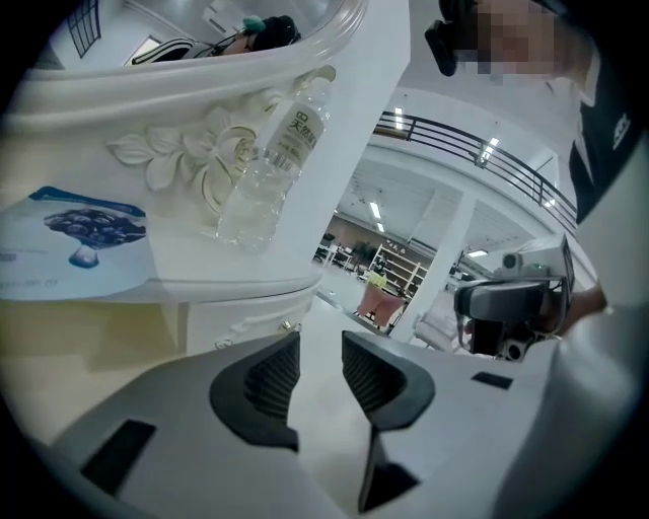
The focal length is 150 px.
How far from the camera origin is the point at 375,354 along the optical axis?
2.51 inches

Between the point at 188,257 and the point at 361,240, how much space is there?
4915 mm

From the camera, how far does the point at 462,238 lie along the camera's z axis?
1.59 m

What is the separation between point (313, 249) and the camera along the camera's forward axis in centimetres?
53.2

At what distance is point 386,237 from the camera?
4483 mm

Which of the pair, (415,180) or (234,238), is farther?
(415,180)

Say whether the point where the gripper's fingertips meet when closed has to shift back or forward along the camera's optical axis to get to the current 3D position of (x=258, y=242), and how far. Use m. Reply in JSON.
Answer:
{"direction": "forward", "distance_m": 0.057}

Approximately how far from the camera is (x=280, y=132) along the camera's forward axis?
119mm

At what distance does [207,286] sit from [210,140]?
0.529ft

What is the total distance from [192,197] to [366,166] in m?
3.17

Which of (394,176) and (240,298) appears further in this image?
(394,176)

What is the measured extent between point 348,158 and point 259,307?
0.49m

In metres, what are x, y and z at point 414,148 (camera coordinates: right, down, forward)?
(1.434, -1.731, 1.878)

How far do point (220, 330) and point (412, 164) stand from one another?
2814 mm

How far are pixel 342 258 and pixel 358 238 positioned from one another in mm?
845

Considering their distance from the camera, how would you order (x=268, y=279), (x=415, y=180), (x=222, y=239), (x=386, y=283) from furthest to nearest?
(x=386, y=283), (x=415, y=180), (x=222, y=239), (x=268, y=279)

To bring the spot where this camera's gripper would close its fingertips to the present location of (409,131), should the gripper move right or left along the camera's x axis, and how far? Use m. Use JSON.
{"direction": "right", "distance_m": 1.578}

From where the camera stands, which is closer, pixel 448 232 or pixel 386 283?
pixel 448 232

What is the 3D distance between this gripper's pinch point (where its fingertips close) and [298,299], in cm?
5.8

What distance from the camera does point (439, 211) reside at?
2.73 meters

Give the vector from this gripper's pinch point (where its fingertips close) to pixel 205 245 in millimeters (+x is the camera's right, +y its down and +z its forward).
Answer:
(-110, -65, 5)

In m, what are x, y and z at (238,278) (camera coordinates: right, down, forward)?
(-0.056, 0.013, 0.095)

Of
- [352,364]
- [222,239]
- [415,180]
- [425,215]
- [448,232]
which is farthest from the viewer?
[425,215]

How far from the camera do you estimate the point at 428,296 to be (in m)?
1.76

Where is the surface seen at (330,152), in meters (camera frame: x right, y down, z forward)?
(0.019, -0.267, 0.339)

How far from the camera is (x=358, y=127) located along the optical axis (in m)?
0.38

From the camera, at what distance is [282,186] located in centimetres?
15.0
